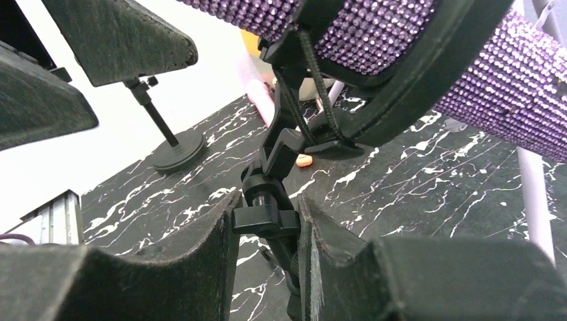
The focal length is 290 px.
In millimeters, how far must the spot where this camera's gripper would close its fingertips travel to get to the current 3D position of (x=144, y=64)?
97

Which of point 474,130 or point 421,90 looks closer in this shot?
point 421,90

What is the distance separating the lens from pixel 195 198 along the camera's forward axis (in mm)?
450

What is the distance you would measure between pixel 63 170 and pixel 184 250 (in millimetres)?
618

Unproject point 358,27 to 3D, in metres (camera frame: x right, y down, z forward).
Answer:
(0.022, -0.039, 0.084)

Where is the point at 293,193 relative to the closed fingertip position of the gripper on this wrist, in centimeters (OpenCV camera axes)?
(2.0, 2.3, 24.5)

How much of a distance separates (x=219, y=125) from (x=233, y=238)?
1.647 feet

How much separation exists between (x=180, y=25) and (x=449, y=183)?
548 mm

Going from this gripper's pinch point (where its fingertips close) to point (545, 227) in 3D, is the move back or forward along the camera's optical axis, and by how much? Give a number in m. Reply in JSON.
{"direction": "forward", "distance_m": 0.059}

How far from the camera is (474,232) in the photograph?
0.282 m

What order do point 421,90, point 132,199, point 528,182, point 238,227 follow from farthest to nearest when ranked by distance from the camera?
point 132,199, point 528,182, point 238,227, point 421,90

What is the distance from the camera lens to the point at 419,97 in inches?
3.14

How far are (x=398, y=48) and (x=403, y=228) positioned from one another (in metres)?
0.262

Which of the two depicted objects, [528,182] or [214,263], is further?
[528,182]

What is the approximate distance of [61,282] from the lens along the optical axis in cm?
3.3

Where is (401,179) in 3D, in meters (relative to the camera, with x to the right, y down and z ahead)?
(0.145, 0.020, 0.358)

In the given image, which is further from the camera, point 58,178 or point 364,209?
point 58,178

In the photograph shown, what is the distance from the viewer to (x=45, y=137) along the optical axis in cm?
9.3

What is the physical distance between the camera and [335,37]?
0.286 feet

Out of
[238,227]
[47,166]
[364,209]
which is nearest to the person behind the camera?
[238,227]

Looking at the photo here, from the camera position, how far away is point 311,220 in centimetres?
10.1

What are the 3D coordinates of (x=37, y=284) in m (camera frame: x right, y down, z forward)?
(-0.027, 0.013, 0.031)

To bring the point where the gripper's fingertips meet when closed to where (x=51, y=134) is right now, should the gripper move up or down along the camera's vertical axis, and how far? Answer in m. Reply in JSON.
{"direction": "up", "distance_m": 0.027}

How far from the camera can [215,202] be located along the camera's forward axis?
429mm

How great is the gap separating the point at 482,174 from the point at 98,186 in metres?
0.635

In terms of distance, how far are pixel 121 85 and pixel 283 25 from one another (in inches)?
22.11

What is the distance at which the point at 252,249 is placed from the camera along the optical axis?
34.5 centimetres
